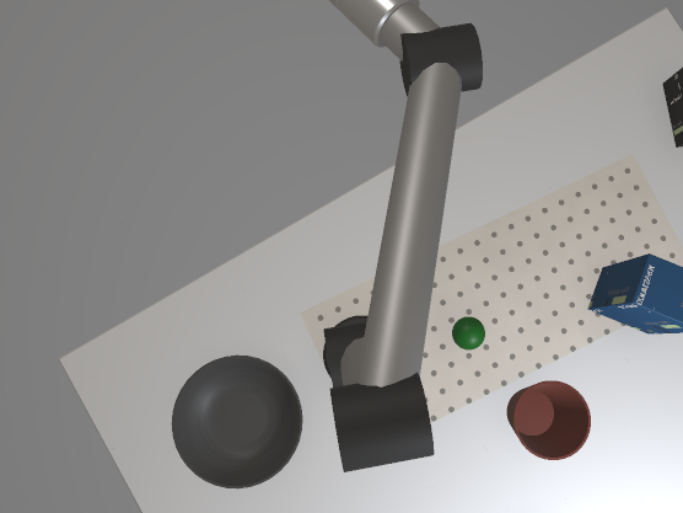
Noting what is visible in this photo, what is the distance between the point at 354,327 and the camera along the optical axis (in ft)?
2.862

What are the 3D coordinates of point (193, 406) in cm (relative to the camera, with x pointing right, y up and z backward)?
(-18.6, -18.9, -98.6)

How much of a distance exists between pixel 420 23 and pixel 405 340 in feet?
1.214

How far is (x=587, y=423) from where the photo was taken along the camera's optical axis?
90.4cm

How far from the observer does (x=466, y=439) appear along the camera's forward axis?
1.002 metres

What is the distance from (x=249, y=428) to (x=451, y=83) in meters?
0.502

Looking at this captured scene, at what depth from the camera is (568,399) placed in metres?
0.944

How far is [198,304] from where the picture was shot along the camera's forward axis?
3.351 feet

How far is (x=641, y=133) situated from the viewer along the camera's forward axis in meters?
1.048

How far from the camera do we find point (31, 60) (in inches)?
80.11

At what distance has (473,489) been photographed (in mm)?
995

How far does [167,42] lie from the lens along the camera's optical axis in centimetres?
204.1

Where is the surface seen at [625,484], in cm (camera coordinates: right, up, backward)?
(36.9, -29.5, -99.5)

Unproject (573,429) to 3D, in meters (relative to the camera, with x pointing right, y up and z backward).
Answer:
(0.283, -0.211, -0.937)

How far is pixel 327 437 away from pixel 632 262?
43.9 cm
